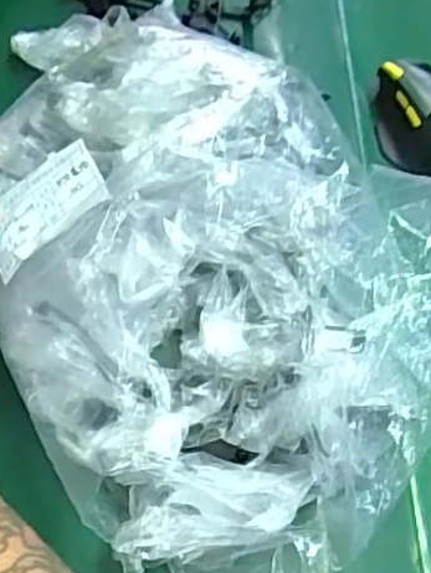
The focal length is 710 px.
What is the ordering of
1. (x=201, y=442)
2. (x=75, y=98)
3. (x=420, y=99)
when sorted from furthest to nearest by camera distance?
1. (x=420, y=99)
2. (x=75, y=98)
3. (x=201, y=442)

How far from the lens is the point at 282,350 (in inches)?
14.30

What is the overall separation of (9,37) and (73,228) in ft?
0.79

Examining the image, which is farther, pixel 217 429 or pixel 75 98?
pixel 75 98

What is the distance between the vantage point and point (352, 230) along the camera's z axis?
1.208 ft

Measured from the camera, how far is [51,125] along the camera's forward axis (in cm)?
41.0

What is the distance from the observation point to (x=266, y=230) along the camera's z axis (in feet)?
1.33

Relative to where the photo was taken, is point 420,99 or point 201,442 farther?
point 420,99

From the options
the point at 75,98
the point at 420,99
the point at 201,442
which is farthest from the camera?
the point at 420,99

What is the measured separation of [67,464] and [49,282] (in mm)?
93

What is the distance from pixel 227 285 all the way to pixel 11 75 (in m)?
0.28

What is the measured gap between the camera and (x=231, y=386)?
0.36 meters

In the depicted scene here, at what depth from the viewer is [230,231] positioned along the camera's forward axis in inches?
15.74

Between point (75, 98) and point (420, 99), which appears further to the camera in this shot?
point (420, 99)

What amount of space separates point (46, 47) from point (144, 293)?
0.815 ft

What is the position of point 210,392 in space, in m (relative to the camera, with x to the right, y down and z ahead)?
(-0.003, 0.055, 0.360)

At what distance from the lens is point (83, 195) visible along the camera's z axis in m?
0.35

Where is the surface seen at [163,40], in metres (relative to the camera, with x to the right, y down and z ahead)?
(-0.029, -0.133, 0.407)

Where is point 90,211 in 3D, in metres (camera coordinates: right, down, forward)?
(-0.060, -0.035, 0.343)

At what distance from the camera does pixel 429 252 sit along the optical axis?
1.200 feet

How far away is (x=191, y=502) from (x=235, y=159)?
0.18m

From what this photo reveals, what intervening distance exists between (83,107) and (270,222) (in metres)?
0.12

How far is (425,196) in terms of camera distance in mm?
371
